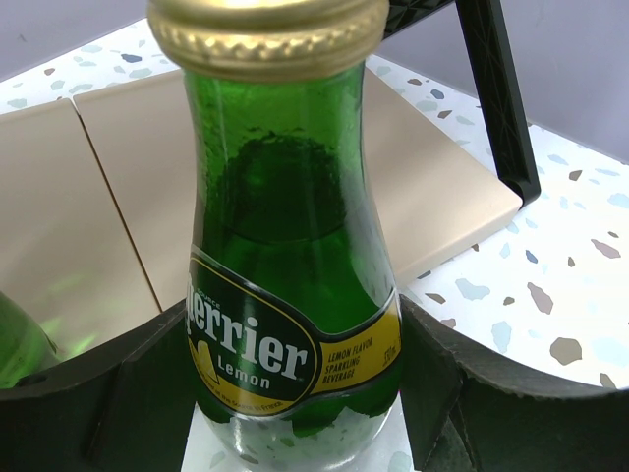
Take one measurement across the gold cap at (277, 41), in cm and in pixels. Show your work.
True size ≈ 3.5 cm
Edge pixels: (157, 41), (379, 41)
Apparent size = 379 − 157 = 222 px
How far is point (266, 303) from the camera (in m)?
0.083
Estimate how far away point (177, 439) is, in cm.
11.2
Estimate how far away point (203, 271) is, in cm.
8.6
